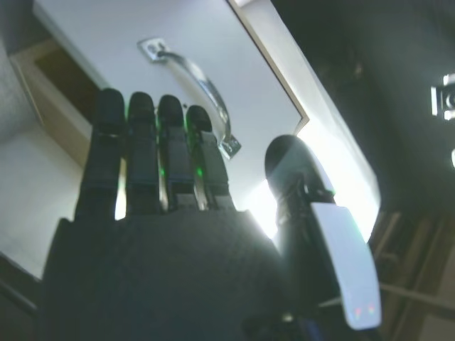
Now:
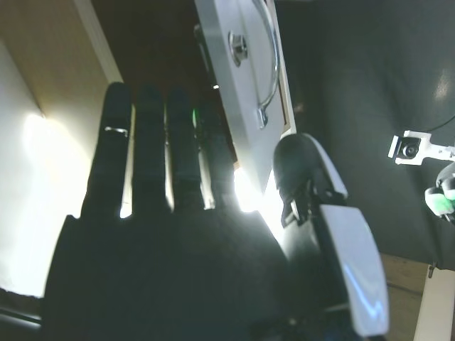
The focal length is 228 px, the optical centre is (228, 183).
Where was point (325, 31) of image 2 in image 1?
out of view
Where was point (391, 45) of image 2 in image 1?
out of view
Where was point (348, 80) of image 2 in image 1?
[380, 34]
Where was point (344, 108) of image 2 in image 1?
[387, 65]
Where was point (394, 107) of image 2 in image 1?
[450, 40]
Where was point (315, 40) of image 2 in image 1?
[326, 10]
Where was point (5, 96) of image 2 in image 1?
[70, 182]
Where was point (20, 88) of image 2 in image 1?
[78, 172]
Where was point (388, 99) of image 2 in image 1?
[439, 34]
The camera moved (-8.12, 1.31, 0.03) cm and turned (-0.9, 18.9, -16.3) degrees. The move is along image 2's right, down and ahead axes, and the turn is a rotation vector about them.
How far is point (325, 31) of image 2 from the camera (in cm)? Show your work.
Same point in image 1: out of view, so can't triangulate
Depth by eye ≈ 70.5 cm
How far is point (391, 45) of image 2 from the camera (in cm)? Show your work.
Same point in image 1: out of view, so can't triangulate
Depth by eye ≈ 63.1 cm
